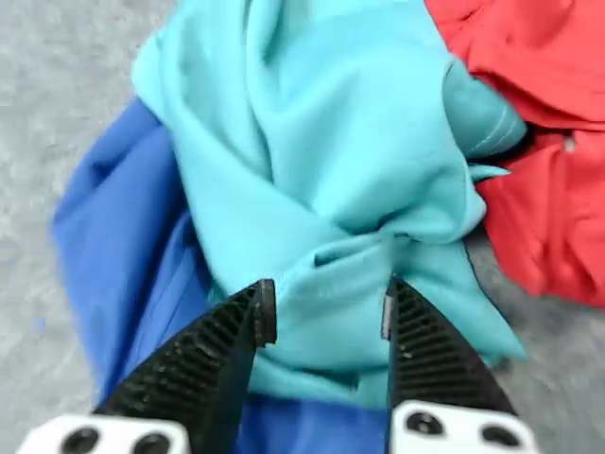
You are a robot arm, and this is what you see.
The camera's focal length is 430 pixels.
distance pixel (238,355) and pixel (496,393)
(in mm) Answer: 54
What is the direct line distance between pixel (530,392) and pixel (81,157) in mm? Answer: 227
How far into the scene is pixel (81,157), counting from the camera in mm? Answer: 216
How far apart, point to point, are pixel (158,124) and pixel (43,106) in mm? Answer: 72
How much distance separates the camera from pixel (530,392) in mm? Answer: 169
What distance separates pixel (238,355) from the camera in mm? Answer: 99
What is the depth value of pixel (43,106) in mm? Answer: 224
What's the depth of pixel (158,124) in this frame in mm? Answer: 201
